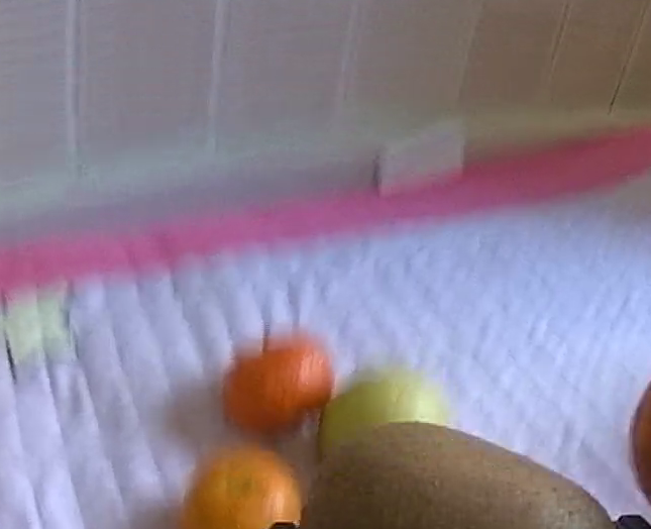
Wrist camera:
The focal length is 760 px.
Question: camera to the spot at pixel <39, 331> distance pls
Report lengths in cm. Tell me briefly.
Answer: 29.0 cm or so.

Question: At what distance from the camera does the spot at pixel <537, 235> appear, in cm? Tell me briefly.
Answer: The depth is 39.4 cm.

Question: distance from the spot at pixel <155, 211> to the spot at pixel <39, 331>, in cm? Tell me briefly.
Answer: My estimate is 10.2 cm.

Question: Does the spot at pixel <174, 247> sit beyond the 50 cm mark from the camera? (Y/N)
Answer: N.

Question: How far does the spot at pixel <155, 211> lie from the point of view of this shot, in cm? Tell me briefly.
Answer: 37.2 cm from the camera.

